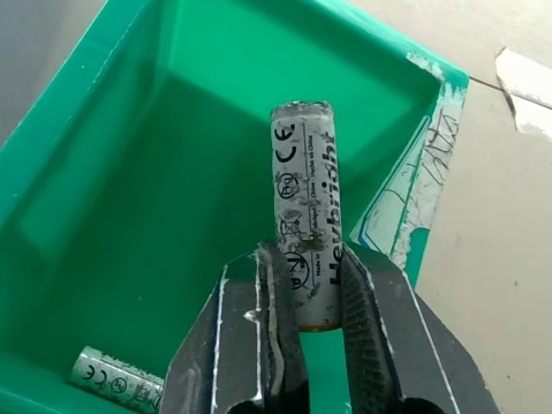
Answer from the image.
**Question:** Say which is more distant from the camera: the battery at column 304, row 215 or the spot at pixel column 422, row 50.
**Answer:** the spot at pixel column 422, row 50

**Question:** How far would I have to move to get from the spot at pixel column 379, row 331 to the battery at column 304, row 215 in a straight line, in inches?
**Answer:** 1.4 in

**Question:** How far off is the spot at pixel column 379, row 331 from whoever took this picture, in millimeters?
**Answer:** 66 mm

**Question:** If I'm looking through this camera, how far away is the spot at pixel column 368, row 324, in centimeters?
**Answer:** 6.8 cm

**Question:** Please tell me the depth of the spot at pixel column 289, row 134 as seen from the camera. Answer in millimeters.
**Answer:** 103 mm

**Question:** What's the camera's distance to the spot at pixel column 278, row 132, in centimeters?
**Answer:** 10.5 cm

